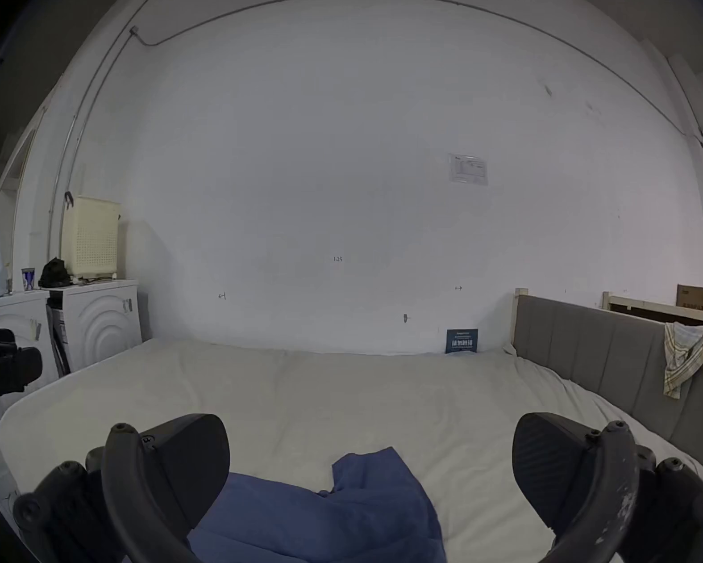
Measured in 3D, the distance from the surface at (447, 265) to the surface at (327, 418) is 36.1 inches.
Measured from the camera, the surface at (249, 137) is 48.3 inches away.
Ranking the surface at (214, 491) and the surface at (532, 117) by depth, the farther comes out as the surface at (532, 117).
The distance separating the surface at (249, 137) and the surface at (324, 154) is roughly 18.4 inches.
